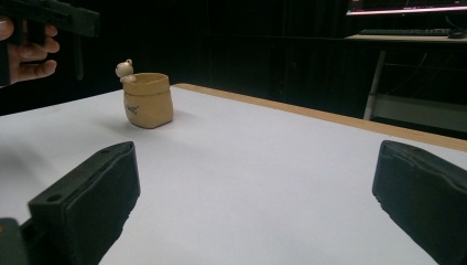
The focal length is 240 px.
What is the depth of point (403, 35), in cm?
119.5
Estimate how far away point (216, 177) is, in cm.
27.4
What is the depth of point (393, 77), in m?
1.685
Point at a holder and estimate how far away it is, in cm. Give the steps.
Pixel: (147, 99)
Edge pixels: (123, 98), (169, 87)
Size in pixels = sqrt((169 - 123)**2 + (98 - 87)**2) = 47 px
Actual size ~ 7.7 cm
Depth = focal length * actual size / size in pixels = 240 * 7.7 / 47 = 39.3 cm
